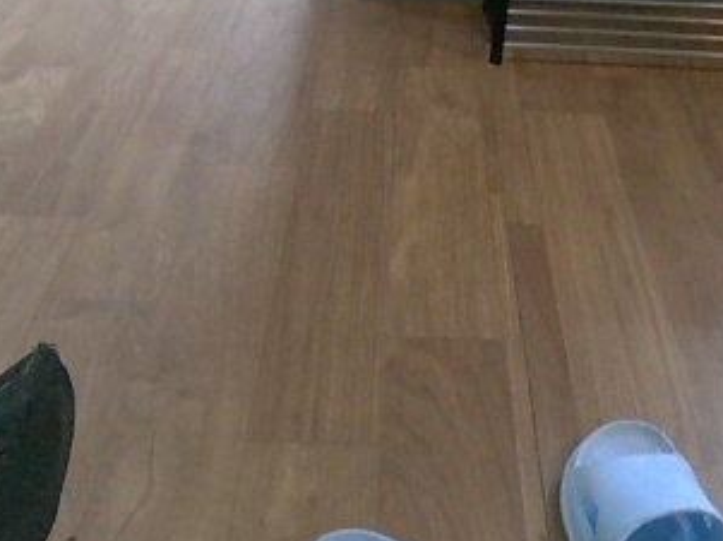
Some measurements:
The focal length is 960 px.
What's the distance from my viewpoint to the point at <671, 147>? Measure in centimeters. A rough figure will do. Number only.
110
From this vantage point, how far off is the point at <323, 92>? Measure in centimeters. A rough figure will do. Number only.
120
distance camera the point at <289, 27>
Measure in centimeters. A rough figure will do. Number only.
136
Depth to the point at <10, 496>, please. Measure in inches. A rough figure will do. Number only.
3
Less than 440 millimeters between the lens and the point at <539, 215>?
No
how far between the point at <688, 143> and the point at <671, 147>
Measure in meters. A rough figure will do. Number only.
0.02
